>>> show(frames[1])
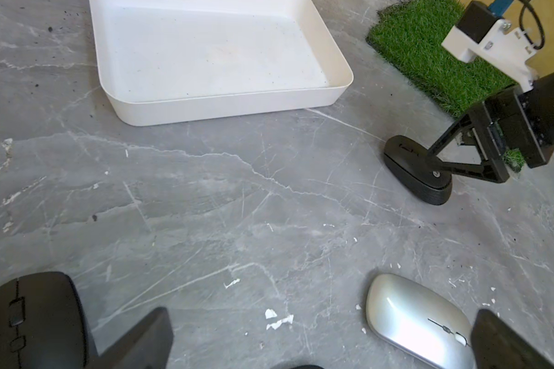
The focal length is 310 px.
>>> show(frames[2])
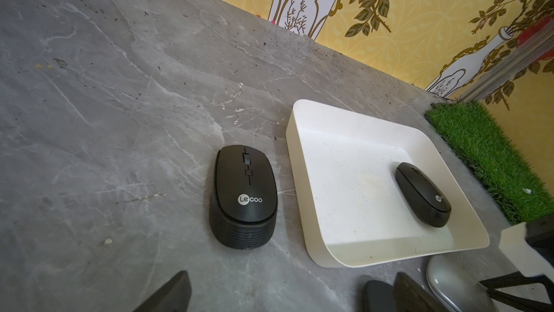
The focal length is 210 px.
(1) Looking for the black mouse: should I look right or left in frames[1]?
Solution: Left
